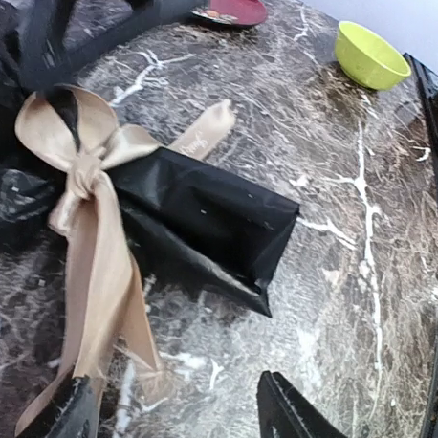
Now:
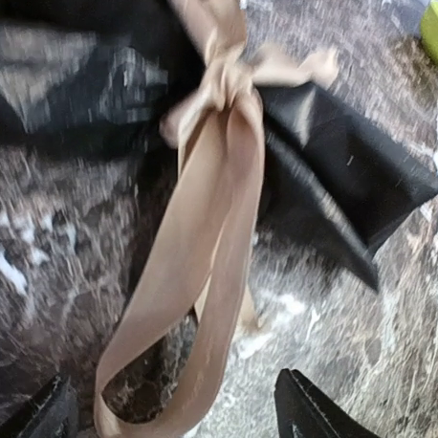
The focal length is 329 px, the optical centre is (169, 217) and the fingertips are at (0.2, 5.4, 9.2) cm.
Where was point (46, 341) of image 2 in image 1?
out of view
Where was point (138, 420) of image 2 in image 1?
out of view
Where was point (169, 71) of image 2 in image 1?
[49, 176]
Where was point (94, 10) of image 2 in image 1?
out of view
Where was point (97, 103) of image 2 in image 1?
out of view
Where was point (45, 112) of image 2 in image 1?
out of view
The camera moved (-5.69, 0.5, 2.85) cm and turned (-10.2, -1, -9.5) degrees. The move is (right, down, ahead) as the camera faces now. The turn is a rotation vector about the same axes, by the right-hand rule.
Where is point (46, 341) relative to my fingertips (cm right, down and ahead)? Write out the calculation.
Same point in image 1: out of view, so can't triangulate
Estimated depth ≈ 12.2 cm
Right of the camera ≈ -5.1 cm
Down from the camera ≈ 5.1 cm
From the fingertips = (right, down, depth) - fingertips = (-5.1, 5.1, 12.2) - (0.2, 5.4, 9.2) = (-5.3, -0.3, 3.0) cm
Would closing now pinch that exact spot? no
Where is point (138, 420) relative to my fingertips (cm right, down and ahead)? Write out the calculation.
Same point in image 1: out of view, so can't triangulate
Estimated depth ≈ 12.1 cm
Right of the camera ≈ -1.3 cm
Down from the camera ≈ 8.6 cm
From the fingertips = (right, down, depth) - fingertips = (-1.3, 8.6, 12.1) - (0.2, 5.4, 9.2) = (-1.5, 3.2, 2.9) cm
Would closing now pinch that exact spot? no
